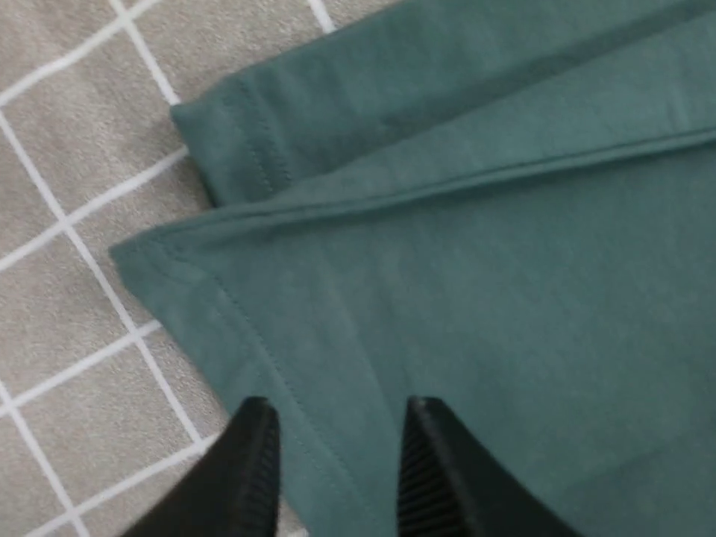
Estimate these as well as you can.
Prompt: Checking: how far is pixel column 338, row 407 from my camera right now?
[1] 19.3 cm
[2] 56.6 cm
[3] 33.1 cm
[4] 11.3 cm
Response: 1

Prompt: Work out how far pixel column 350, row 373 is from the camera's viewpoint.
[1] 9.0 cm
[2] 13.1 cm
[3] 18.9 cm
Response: 3

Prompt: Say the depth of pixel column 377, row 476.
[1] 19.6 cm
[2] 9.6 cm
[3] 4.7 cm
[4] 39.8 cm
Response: 1

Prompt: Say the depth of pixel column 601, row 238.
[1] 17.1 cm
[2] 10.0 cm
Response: 1

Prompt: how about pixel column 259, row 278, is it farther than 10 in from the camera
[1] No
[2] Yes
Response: 1

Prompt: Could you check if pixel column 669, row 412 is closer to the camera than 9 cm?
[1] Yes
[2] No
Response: 2

